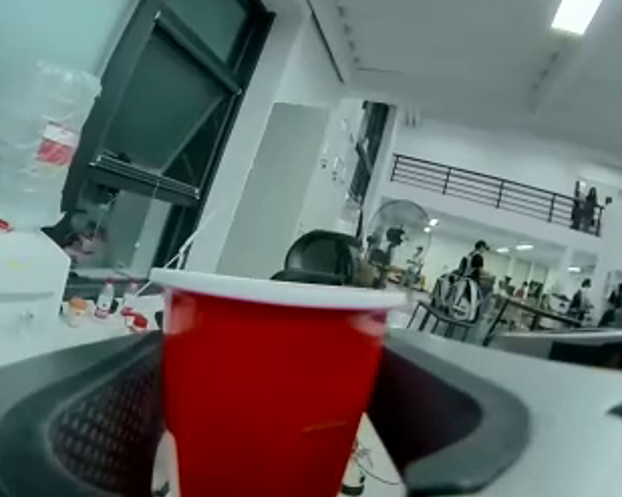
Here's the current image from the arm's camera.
Operator: Which of the two, the cup @ (x=264, y=413) or the point at (x=379, y=45), is further from the camera? Answer in a sentence.
Robot: Comparing the cup @ (x=264, y=413) with the point at (x=379, y=45), the object at greater depth is the point at (x=379, y=45).
Operator: Give the depth of the point at (x=325, y=200) relative to the camera. Answer in a sentence.
Robot: Relative to the camera, the point at (x=325, y=200) sits at a depth of 2.11 meters.
Operator: closer to camera: the point at (x=375, y=123) or the point at (x=39, y=278)? Answer in a sentence.
Robot: Comparing how far the point at (x=375, y=123) and the point at (x=39, y=278) are from the camera, the nearer is the point at (x=39, y=278).
